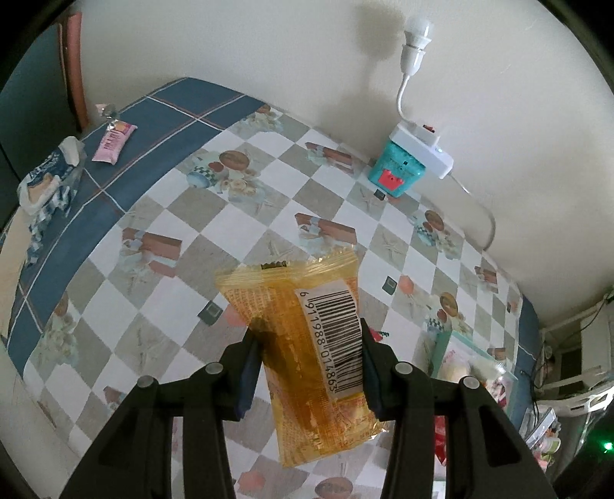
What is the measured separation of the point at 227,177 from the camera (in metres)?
0.32

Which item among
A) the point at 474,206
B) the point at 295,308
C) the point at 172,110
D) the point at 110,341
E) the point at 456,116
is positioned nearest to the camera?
the point at 295,308

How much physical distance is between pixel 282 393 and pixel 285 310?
0.04 m

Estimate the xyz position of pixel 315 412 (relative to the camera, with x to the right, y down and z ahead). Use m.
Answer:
(0.004, 0.067, 0.091)

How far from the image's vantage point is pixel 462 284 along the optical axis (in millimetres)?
384

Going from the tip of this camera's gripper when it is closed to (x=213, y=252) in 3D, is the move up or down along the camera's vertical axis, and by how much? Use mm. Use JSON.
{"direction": "up", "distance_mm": 48}

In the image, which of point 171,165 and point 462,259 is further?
point 462,259

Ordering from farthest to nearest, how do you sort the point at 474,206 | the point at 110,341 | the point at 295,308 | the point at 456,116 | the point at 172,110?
the point at 474,206 → the point at 172,110 → the point at 456,116 → the point at 110,341 → the point at 295,308

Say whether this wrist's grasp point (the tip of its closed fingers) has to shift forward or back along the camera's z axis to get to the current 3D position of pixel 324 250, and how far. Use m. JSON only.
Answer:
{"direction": "forward", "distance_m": 0.187}

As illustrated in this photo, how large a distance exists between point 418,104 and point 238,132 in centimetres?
32.5

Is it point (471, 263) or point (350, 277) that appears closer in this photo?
point (350, 277)

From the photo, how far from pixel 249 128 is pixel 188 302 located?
1.072 feet

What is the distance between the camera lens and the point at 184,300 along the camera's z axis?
239mm

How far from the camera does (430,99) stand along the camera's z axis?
0.935ft

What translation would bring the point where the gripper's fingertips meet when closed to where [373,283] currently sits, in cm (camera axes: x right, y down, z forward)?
(9.6, -0.7, 19.1)

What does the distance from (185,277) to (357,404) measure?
0.23 m

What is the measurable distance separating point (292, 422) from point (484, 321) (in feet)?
1.52

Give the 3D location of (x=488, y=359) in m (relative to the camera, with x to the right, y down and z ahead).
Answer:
(0.332, 0.173, 0.308)

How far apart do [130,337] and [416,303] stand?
0.39 metres

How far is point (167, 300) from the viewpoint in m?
0.23

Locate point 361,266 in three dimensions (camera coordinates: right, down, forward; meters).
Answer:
(0.078, 0.004, 0.325)

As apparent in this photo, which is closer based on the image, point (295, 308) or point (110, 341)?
point (295, 308)

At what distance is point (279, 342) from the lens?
0.10 m

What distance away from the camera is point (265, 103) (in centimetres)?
42.5

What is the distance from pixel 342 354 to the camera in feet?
0.30

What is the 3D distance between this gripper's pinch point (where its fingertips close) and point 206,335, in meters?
0.15

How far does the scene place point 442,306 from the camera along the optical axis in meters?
0.35
